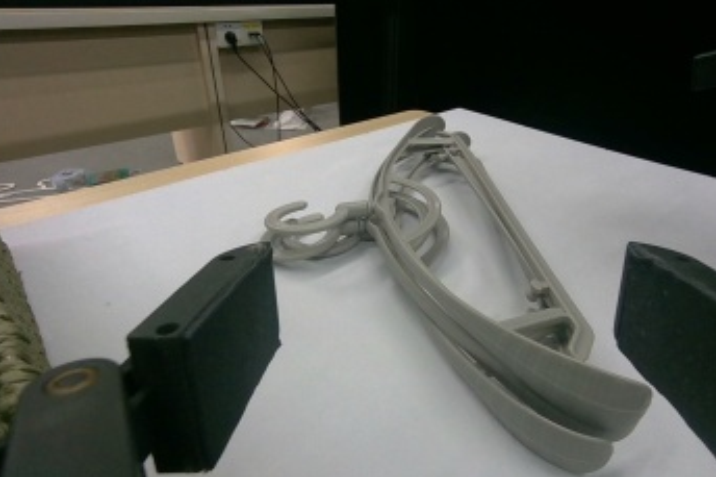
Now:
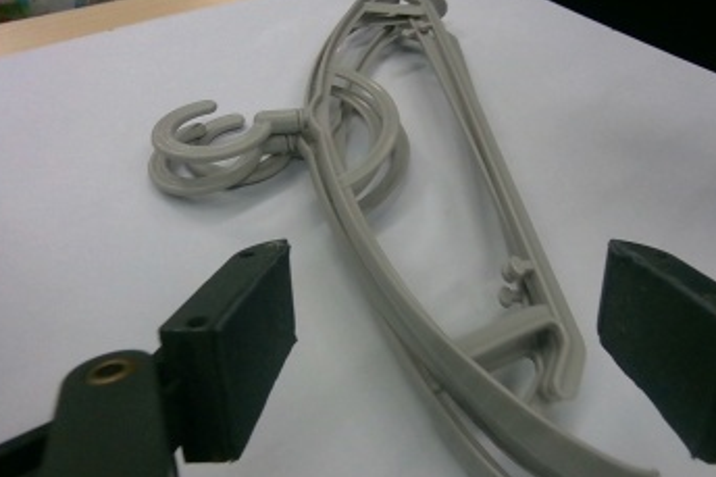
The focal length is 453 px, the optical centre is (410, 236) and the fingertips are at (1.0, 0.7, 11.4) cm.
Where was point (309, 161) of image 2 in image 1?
[375, 234]
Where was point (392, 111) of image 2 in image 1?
[435, 200]
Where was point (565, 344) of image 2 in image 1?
[576, 329]
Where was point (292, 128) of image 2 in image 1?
[362, 214]
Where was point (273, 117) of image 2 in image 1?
[349, 206]
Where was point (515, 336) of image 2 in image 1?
[537, 325]
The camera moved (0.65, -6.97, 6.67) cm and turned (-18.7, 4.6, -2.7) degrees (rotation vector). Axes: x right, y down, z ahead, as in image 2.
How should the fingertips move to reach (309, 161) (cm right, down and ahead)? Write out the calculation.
In image 1: (375, 234)
Lens distortion: small
With the camera's turn undone = (375, 234) rotated by (18.7, -4.6, 2.7) degrees = (338, 77)
Shift in y = 77 - 161 = -84 px
Pixels from centre = 77 - 236 = -159 px
Depth = (focal length * move down - pixels from centre * move ahead) / shift = (453 * (-6.97) - (-159) * 6.67) / (-84) = (-3157.41 - (-1060.53)) / (-84) = -2096.88 / (-84) = 25.0 cm
Right of the camera = (x - centre x) * depth / focal length = (309 - 410) * 25.0 / 453 = -5.6 cm
Down from the camera = (y - centre y) * depth / focal length = (161 - 236) * 25.0 / 453 = -4.1 cm
From the fingertips = (right, down, depth) - fingertips = (-5.6, -4.1, 25.0) - (1.0, 0.7, 11.4) = (-6.6, -4.8, 13.6) cm
Between the fingers? no
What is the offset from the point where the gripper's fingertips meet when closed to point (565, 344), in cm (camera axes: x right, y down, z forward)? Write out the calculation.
In image 1: (576, 329)
Lens distortion: small
With the camera's turn undone = (576, 329) rotated by (18.7, -4.6, 2.7) degrees = (533, 186)
Shift in y = 186 - 344 = -158 px
Pixels from centre = 186 - 236 = -50 px
Depth = (focal length * move down - pixels from centre * move ahead) / shift = (453 * (-6.97) - (-50) * 6.67) / (-158) = (-3157.41 - (-333.5)) / (-158) = -2823.91 / (-158) = 17.9 cm
Right of the camera = (x - centre x) * depth / focal length = (565 - 410) * 17.9 / 453 = 6.1 cm
Down from the camera = (y - centre y) * depth / focal length = (344 - 236) * 17.9 / 453 = 4.3 cm
From the fingertips = (right, down, depth) - fingertips = (6.1, 4.3, 17.9) - (1.0, 0.7, 11.4) = (5.1, 3.6, 6.5) cm
Between the fingers? no
